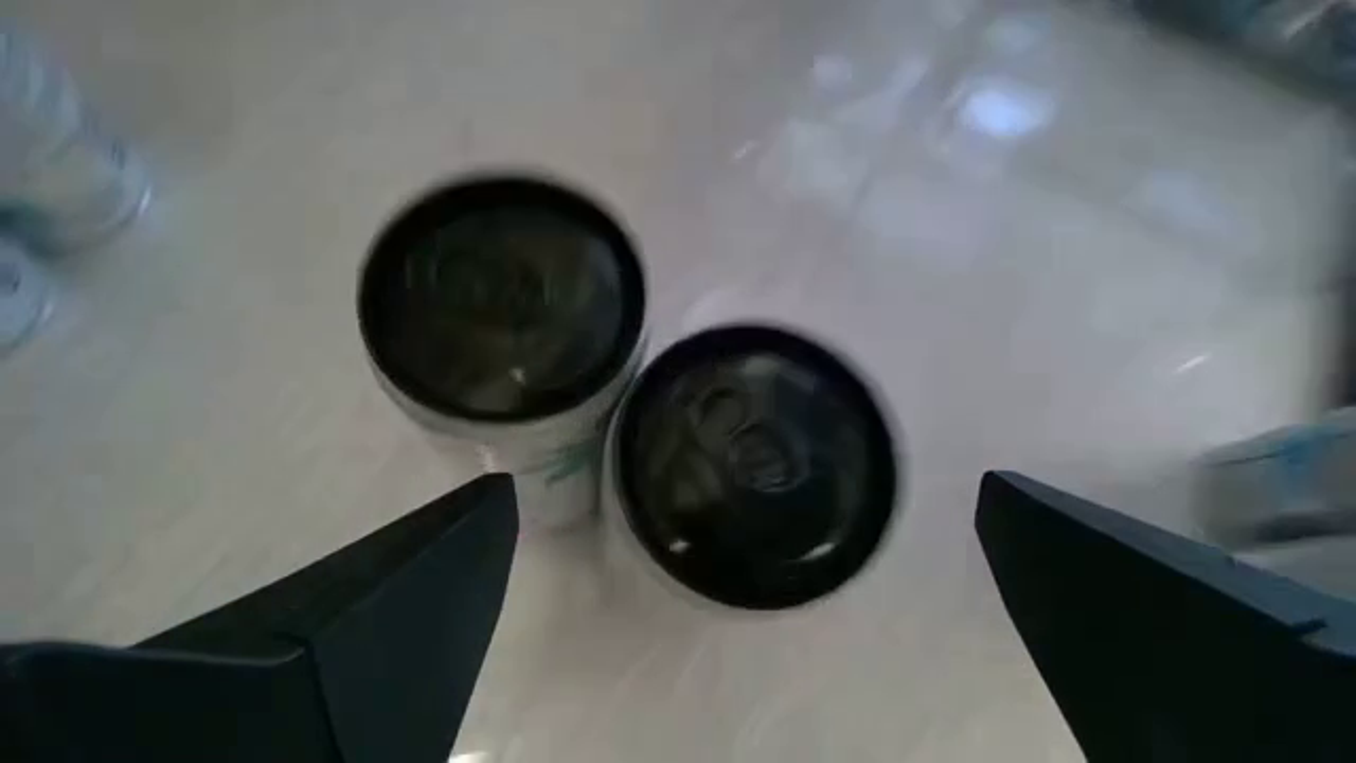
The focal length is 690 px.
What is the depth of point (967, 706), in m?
0.266
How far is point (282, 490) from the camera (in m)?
0.260
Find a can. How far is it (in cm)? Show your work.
Location: (501, 278)
Endpoints: (404, 211), (609, 413)
Apparent size = sqrt((609 - 404)**2 + (413 - 211)**2) = 288 px
True size ~ 5.7 cm
Distance = focal length * true size / apparent size = 690 * 5.7 / 288 = 13.7 cm
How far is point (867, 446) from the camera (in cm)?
13.1
